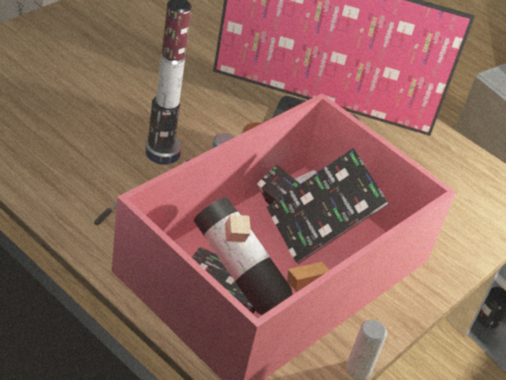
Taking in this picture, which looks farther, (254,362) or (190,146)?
(190,146)

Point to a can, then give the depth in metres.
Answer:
[169, 82], 2.139 metres

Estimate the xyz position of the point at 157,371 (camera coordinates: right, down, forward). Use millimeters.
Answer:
(-283, 540, 2842)

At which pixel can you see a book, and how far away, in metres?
(326,206), 2.075 metres

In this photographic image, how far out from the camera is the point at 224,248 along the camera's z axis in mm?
1950

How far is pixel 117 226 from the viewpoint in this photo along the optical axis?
6.319ft

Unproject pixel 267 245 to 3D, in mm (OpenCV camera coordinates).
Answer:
(33, 125, 2145)

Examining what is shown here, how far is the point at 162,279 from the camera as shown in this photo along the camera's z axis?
1878mm

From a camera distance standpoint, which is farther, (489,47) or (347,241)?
(489,47)

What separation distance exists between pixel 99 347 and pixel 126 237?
0.449m

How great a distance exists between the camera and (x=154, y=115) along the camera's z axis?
220.7 centimetres

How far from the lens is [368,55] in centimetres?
229.7

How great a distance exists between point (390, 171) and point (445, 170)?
34.5 cm

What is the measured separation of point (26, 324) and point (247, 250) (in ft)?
1.607

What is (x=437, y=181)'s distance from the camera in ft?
6.758

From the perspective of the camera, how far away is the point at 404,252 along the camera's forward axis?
2035 mm

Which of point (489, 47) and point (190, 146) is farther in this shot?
point (489, 47)

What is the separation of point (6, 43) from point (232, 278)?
98.7cm

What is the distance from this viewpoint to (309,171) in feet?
7.707
